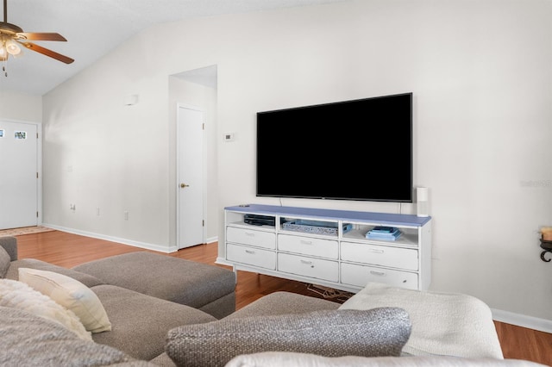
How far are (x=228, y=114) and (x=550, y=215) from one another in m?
3.13

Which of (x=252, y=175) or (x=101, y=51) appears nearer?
(x=252, y=175)

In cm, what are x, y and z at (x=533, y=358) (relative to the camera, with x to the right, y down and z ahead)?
(151, 103, 201)

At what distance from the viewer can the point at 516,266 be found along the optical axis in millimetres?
2475

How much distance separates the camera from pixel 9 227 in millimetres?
6320

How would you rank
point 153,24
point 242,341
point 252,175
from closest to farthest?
1. point 242,341
2. point 252,175
3. point 153,24

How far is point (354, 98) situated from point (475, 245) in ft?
5.21

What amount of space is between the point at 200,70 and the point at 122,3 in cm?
112

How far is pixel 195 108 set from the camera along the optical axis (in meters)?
5.03

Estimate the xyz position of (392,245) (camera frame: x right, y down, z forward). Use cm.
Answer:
(86, 46, 251)

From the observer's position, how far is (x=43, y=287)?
120 cm

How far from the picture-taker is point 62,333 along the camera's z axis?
2.13ft

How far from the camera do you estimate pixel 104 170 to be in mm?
5453

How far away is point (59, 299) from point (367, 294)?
4.08 ft

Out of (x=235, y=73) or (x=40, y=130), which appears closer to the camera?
(x=235, y=73)

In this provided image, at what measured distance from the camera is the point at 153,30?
4.71m

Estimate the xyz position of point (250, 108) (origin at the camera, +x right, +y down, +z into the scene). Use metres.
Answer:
(-0.28, -0.84, 3.81)

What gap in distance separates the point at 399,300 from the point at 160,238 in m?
3.91

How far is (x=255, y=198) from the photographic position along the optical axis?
3793mm

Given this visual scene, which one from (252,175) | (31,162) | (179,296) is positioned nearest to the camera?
(179,296)

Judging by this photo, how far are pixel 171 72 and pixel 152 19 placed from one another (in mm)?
700

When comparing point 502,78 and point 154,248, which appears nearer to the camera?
point 502,78

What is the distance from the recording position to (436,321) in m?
1.23
